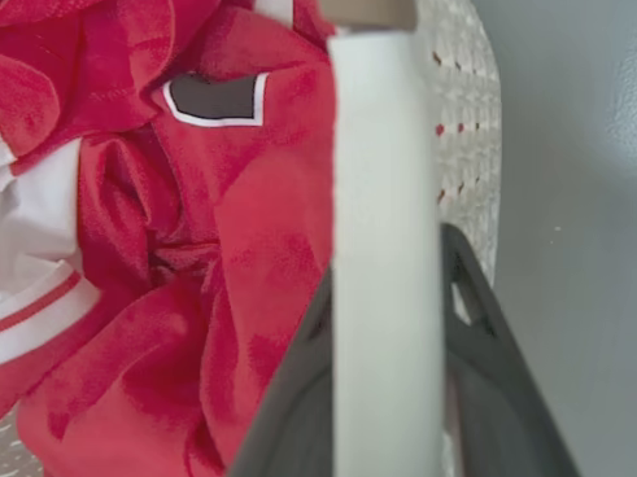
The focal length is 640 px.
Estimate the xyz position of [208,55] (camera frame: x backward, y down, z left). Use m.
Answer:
(-0.197, -0.057, 0.034)

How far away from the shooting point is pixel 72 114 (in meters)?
0.21

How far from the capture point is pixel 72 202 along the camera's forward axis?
21.1cm

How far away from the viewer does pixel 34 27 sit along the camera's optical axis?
0.20 metres

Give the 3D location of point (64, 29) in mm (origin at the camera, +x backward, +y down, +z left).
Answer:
(-202, -66, 80)

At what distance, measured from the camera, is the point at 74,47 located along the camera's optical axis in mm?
203

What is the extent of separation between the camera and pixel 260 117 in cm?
18.2

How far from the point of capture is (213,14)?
0.19 m

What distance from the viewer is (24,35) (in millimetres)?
201

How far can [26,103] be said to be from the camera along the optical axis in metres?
0.21

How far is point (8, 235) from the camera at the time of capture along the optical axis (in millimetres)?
209

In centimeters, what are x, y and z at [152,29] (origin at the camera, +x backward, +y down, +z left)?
(-19.8, -6.5, 5.1)
